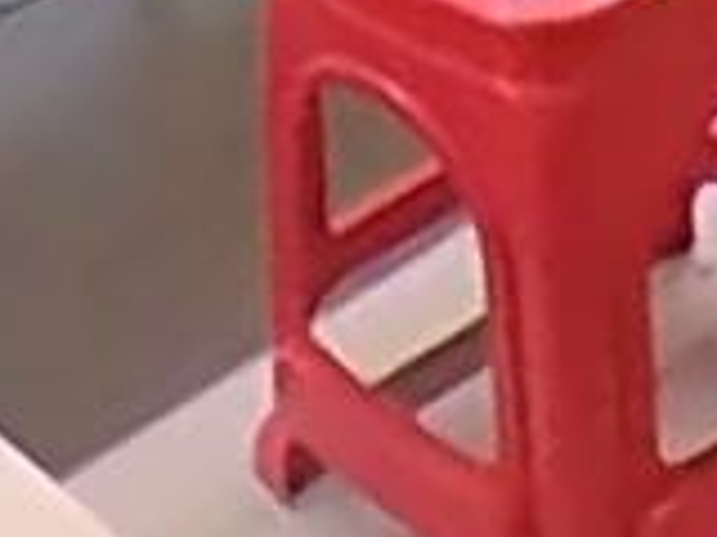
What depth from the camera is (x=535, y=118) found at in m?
1.332

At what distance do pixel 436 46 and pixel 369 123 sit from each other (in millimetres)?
214

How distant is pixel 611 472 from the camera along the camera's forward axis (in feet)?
4.852

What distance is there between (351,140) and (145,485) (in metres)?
0.275

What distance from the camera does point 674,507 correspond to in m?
1.436

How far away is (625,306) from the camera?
4.683 ft

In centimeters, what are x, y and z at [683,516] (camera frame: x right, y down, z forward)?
(18.4, 14.1, 143.8)

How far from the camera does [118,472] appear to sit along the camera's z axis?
1.672 metres

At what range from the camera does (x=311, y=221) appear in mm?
1602

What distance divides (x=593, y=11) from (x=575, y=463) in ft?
0.888

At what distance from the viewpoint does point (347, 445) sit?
161.9 centimetres

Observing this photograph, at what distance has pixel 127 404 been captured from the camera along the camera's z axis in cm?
248.7

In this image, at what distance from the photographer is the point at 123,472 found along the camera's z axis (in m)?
1.673

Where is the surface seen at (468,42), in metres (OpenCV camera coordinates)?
(0.060, -0.123, 1.374)

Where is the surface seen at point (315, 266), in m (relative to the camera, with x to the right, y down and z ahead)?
(-0.028, -0.002, 1.656)
